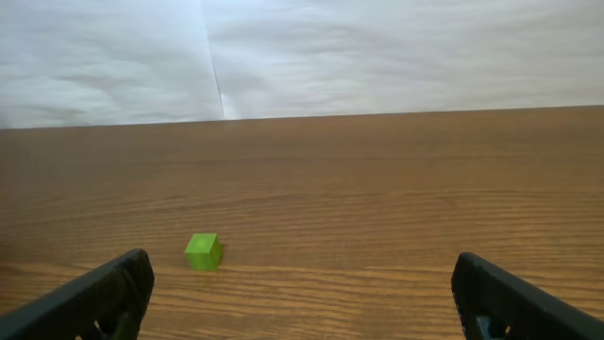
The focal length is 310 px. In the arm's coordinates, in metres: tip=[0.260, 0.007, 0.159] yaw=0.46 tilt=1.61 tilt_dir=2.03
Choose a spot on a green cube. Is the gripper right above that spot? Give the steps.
Green cube: at (203, 250)
Going straight down, the gripper lands: below the picture
Offset right in the picture ≈ -0.121 m
Offset up in the picture ≈ 0.145 m
Picture right, in the arm's axes = (cos(yaw), sin(yaw)) = (cos(0.46), sin(0.46)) = (0.896, 0.444)
Picture up, in the arm's axes = (-sin(yaw), cos(yaw)) = (-0.444, 0.896)
Move = offset right * picture right + offset up * picture up = -0.121 * (0.896, 0.444) + 0.145 * (-0.444, 0.896) = (-0.173, 0.076) m
Goal = tip + move = (0.260, 0.007) + (-0.173, 0.076) = (0.087, 0.083) m
Distance to move = sqrt((-0.173)^2 + 0.076^2) = 0.189 m
Lined up (within 0.02 m)? 0.189 >= 0.02, so no
